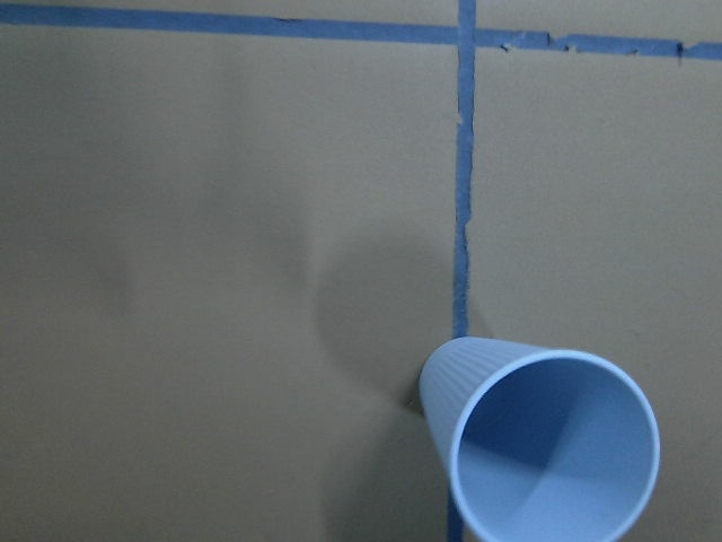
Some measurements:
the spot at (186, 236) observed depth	11 in
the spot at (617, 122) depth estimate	12 in
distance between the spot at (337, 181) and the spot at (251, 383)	5 in
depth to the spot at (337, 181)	11 in
